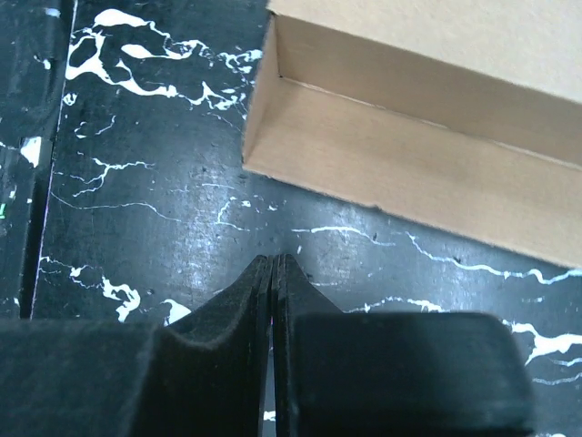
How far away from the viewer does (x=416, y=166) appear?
7.01 inches

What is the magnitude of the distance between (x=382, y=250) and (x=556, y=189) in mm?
93

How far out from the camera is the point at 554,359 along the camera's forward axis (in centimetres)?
18.9

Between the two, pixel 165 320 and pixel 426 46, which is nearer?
pixel 426 46

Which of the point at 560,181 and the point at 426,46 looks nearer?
the point at 426,46

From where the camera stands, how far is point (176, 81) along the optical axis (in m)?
0.183

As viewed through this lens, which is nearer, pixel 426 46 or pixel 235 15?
pixel 426 46

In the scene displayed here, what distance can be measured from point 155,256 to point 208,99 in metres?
0.086

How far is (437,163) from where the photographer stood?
178 mm

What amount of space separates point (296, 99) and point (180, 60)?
0.064 metres

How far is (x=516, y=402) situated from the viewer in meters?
0.036

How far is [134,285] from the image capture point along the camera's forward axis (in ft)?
0.615

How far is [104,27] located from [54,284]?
0.136 meters

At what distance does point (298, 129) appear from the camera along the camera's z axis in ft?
0.574

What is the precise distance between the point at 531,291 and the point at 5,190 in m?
0.285

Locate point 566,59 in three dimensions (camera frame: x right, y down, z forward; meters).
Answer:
(0.094, -0.056, 0.122)

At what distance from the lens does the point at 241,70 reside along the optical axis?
0.601ft

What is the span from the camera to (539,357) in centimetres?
18.9

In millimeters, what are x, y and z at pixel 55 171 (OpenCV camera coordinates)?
(-124, -26, 185)

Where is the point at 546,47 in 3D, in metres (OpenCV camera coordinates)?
(0.088, -0.060, 0.122)

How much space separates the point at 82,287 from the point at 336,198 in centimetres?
14.2
